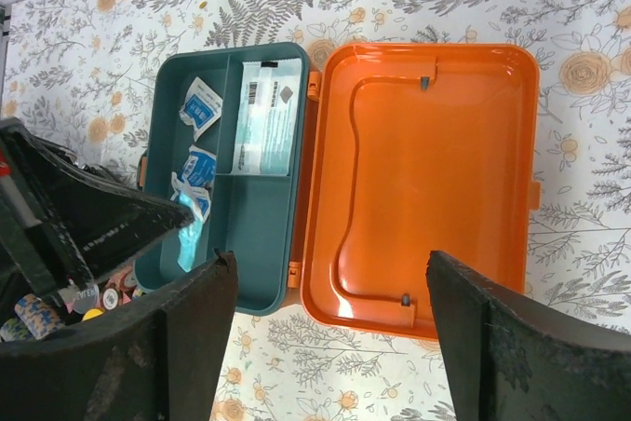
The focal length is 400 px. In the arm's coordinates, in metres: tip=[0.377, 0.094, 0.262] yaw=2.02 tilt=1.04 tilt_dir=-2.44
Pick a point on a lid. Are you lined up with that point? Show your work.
Lid: at (424, 186)
Spot straight below the gripper: (440, 258)
Offset right in the picture ≈ 0.002 m
Offset up in the picture ≈ 0.055 m
Picture right, in the arm's axes = (cos(yaw), sin(yaw)) = (cos(2.02), sin(2.02)) = (-0.434, 0.901)
Picture up, in the arm's axes = (-sin(yaw), cos(yaw)) = (-0.901, -0.434)
Move = offset right · picture right + offset up · picture up = 0.002 · (-0.434, 0.901) + 0.055 · (-0.901, -0.434) = (-0.050, -0.022) m
New position = tip + move = (0.377, 0.094) + (-0.050, -0.022) = (0.327, 0.072) m
Length of the move = √((-0.050)² + (-0.022)²) = 0.055 m
Lined up (within 0.02 m)? 0.055 ≥ 0.02, so no
